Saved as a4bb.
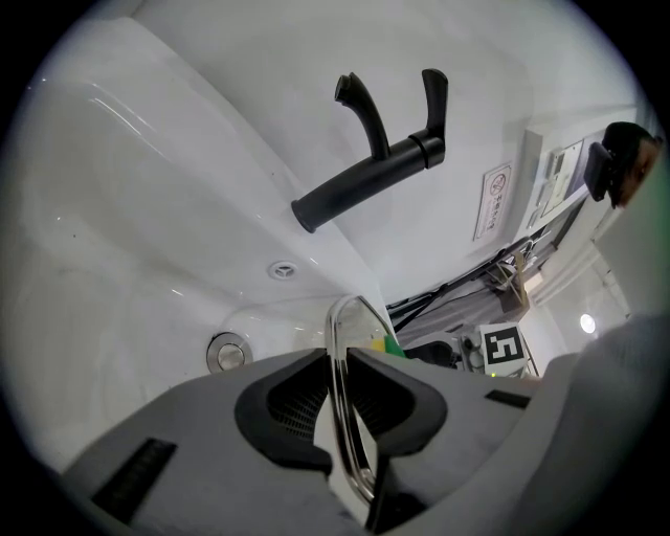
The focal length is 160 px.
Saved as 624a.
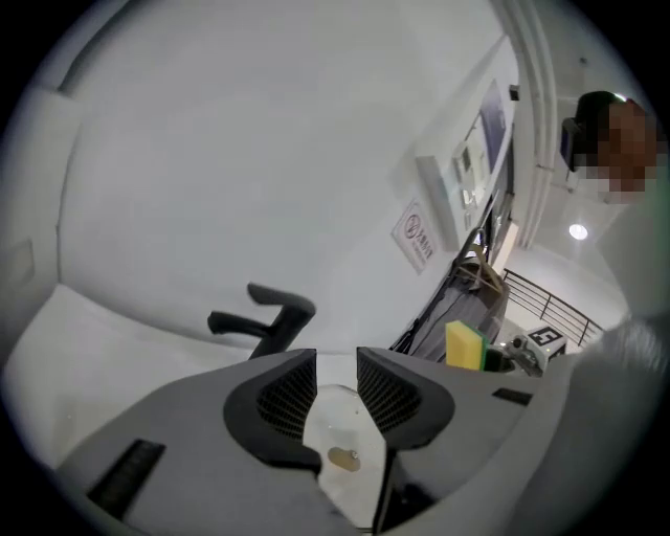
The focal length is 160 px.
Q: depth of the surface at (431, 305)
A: 0.577 m.
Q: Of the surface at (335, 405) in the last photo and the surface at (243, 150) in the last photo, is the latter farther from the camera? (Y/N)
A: N.
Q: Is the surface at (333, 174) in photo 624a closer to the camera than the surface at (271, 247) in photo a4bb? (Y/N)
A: N.
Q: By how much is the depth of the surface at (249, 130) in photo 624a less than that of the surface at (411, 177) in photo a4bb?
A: 0.096 m.
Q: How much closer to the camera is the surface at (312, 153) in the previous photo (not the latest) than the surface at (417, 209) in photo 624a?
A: 0.177 m.
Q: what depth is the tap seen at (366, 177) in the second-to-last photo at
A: 0.144 m.
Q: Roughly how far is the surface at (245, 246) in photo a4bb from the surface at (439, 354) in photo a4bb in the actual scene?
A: 0.334 m.
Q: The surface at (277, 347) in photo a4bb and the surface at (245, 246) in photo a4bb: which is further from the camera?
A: The surface at (277, 347) in photo a4bb.
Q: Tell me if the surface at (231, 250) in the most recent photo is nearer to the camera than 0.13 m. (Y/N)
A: N.
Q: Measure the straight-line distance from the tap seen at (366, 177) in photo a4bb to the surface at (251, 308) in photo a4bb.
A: 0.201 m.
